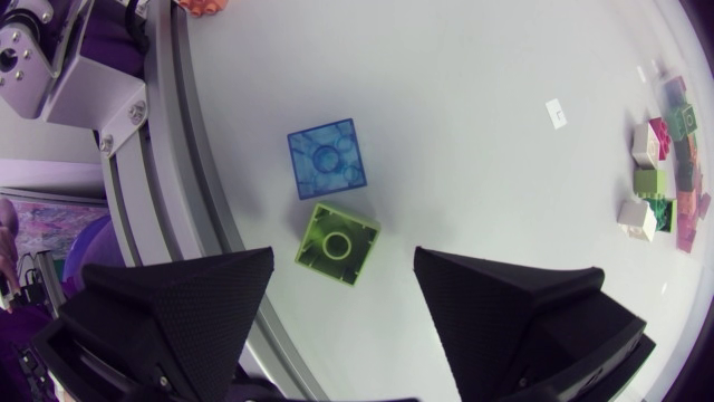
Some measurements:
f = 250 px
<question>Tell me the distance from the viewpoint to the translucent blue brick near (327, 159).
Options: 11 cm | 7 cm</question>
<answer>11 cm</answer>
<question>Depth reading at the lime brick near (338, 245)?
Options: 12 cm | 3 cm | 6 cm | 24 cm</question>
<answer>12 cm</answer>
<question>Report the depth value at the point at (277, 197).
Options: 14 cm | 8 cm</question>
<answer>14 cm</answer>
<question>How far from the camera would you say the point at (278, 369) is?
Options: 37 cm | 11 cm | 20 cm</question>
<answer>11 cm</answer>
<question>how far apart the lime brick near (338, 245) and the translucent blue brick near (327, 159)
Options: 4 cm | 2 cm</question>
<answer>4 cm</answer>
